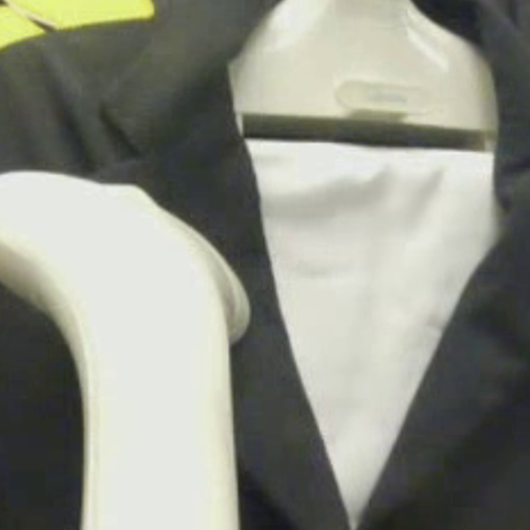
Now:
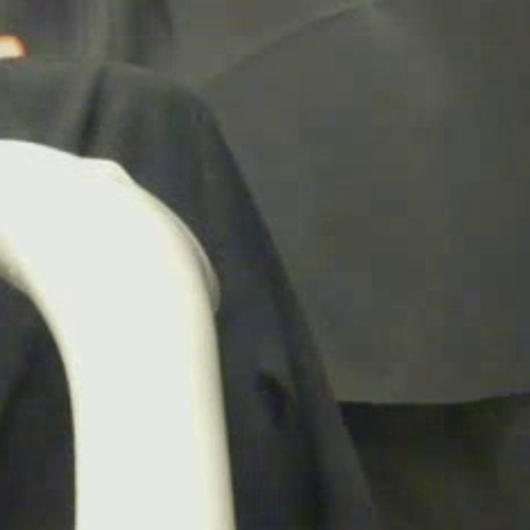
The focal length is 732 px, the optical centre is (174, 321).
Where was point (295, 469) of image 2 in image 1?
out of view
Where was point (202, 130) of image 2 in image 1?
out of view
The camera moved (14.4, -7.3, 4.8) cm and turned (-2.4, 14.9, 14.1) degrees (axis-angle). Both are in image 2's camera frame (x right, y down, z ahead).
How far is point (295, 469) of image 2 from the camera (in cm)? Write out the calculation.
Same point in image 1: out of view, so can't triangulate
Depth by eye ≈ 32.3 cm
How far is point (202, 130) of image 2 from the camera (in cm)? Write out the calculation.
Same point in image 1: out of view, so can't triangulate
Depth by eye ≈ 33.2 cm
